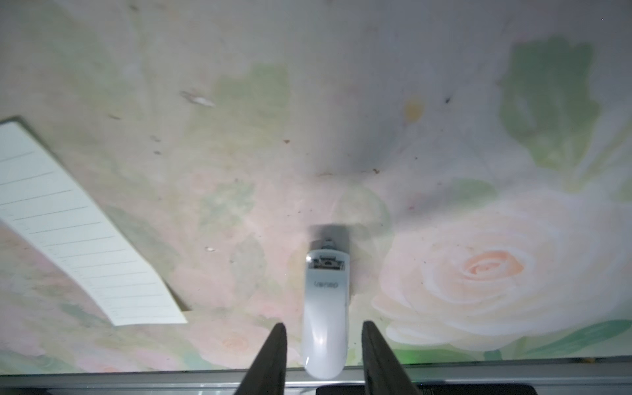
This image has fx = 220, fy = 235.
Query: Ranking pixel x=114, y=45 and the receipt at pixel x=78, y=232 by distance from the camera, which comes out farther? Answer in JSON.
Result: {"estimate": "receipt at pixel x=78, y=232"}
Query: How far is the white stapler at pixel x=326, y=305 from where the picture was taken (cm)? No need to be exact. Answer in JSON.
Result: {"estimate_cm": 10}
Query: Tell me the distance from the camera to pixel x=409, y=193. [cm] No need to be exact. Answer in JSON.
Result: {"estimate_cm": 10}
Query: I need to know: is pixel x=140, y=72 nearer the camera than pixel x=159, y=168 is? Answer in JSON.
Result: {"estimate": true}
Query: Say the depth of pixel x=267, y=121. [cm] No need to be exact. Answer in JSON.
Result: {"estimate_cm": 9}
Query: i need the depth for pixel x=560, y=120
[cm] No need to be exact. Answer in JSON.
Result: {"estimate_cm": 8}
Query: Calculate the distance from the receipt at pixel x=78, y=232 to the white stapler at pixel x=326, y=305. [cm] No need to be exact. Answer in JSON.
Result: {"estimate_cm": 15}
